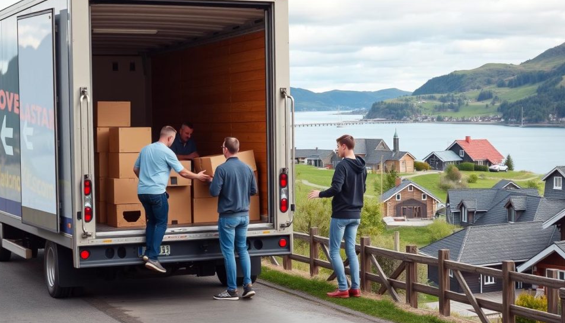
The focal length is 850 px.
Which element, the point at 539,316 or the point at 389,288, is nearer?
the point at 539,316

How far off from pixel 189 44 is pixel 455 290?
36.4 metres

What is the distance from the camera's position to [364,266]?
1008 cm

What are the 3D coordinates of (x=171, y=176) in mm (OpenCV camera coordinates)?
(-1233, 172, 9510)

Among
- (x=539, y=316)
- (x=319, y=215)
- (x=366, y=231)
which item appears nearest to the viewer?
(x=539, y=316)

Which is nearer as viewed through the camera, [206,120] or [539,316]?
[539,316]

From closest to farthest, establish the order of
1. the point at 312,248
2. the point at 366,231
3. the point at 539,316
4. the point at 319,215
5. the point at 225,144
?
the point at 539,316
the point at 225,144
the point at 312,248
the point at 319,215
the point at 366,231

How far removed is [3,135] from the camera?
10548 mm

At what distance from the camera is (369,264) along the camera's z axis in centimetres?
1012

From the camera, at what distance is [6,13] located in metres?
10.2

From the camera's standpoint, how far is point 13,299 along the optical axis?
31.6ft

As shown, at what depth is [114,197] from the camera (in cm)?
929

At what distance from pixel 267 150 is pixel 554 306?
11.1 ft

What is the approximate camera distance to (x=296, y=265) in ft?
48.5

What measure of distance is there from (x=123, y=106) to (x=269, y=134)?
1.91 meters

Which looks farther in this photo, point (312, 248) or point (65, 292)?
point (312, 248)

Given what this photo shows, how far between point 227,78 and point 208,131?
109cm

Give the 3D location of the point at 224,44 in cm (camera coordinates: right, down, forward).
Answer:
(-75, -150, 1091)

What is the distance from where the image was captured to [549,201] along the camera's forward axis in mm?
68109

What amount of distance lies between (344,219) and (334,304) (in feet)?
3.06

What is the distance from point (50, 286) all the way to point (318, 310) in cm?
308

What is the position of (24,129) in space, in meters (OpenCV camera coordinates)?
(-2.90, -0.36, 9.58)

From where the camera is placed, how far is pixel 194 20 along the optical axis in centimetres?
1038
